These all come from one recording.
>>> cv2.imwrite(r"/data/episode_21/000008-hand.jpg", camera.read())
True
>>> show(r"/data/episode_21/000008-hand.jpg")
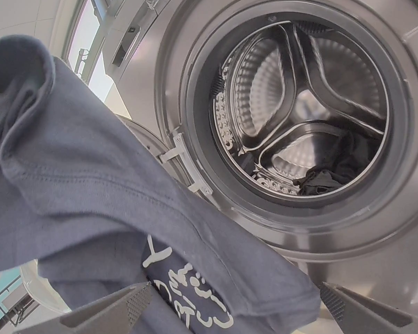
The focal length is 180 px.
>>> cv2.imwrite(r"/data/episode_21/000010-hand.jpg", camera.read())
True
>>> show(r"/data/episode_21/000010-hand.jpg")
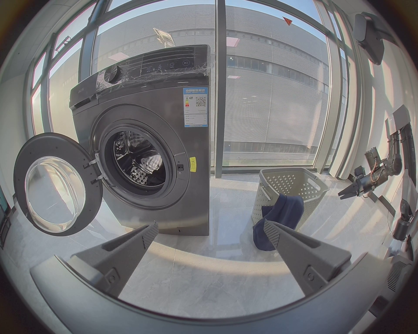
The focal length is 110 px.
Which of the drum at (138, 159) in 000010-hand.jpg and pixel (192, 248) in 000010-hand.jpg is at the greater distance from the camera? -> drum at (138, 159) in 000010-hand.jpg
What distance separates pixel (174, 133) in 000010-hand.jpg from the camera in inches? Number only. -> 12.8
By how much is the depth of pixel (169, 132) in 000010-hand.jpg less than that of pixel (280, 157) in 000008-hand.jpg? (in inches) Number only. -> 8.6
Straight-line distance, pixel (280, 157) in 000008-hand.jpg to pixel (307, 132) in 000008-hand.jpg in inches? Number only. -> 4.8
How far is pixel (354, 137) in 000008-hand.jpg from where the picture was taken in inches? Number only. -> 11.9
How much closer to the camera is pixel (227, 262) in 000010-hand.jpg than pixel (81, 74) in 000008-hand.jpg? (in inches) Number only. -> 61.2
